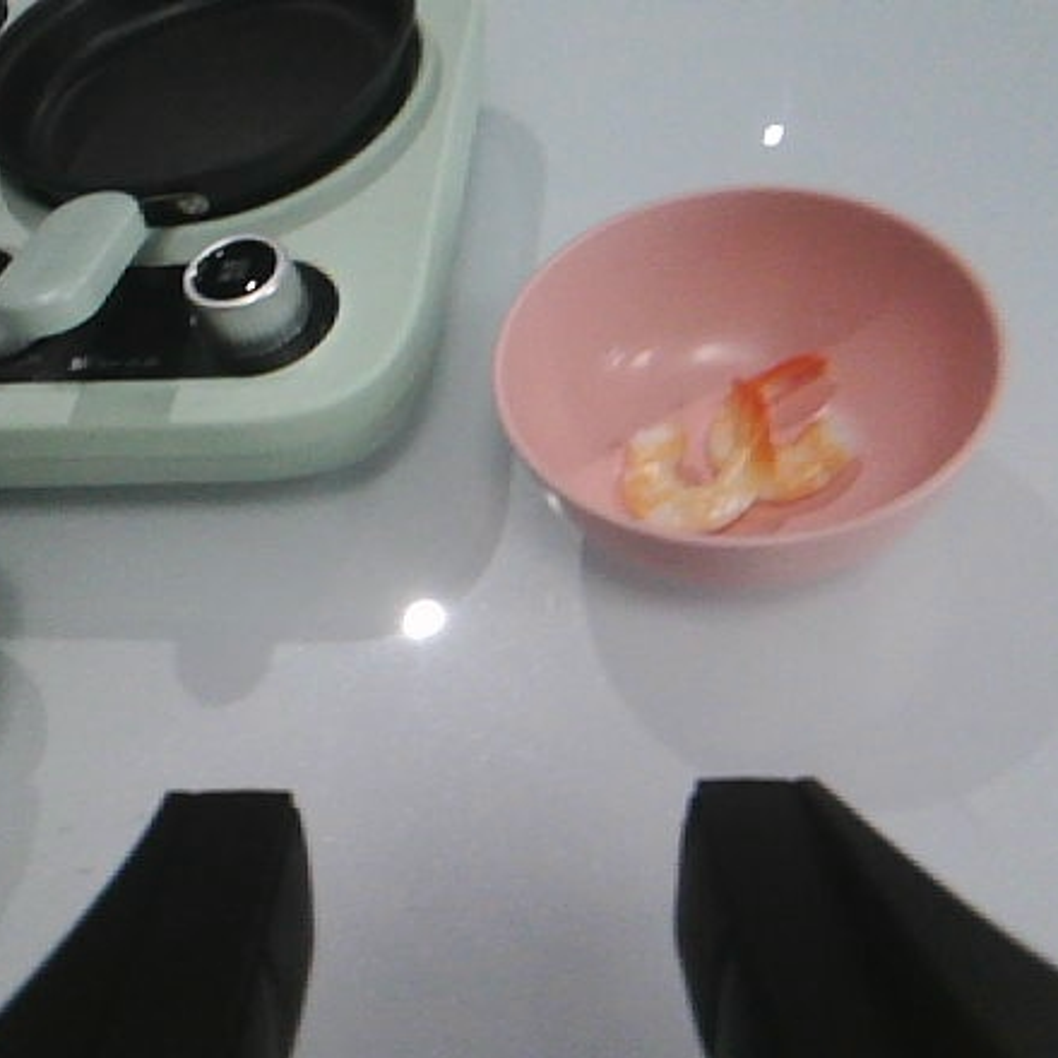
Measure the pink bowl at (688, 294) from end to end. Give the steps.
Physical size: about 12.6 cm
Endpoints: (496, 387), (999, 387)
Size in pixels = 999 - 496 = 503 px
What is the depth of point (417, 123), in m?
0.398
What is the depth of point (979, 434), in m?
0.279
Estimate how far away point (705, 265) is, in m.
0.361
